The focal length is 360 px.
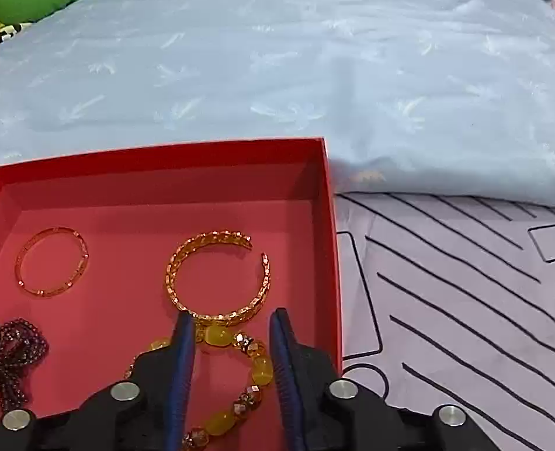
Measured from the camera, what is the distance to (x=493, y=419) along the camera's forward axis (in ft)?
0.435

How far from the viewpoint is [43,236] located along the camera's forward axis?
0.721ft

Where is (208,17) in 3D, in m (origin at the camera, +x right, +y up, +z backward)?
(-0.075, 0.252, -0.380)

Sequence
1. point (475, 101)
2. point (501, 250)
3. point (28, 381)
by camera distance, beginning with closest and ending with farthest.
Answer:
point (28, 381)
point (501, 250)
point (475, 101)

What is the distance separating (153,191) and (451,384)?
0.204 meters

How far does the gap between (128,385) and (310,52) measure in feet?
0.985

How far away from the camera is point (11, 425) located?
54 millimetres

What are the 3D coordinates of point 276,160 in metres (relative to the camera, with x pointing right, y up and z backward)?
(0.000, 0.037, -0.202)

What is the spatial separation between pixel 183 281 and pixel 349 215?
4.11 inches

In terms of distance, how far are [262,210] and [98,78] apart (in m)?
0.226

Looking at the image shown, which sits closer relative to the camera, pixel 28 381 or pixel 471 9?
pixel 28 381

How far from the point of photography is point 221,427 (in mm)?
138

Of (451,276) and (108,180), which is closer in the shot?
(451,276)

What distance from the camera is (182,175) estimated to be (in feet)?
0.695

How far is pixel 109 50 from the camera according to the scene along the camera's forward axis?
346 millimetres

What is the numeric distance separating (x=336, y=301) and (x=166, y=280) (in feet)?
0.323

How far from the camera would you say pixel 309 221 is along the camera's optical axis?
0.703 feet

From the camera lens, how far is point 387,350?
0.532ft

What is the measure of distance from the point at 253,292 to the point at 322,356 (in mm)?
95

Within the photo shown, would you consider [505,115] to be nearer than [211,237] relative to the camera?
No

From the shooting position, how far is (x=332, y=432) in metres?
0.070

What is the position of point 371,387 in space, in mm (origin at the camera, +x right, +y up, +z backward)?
(45, -73, -151)

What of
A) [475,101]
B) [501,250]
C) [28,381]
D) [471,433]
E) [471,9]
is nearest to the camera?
[471,433]
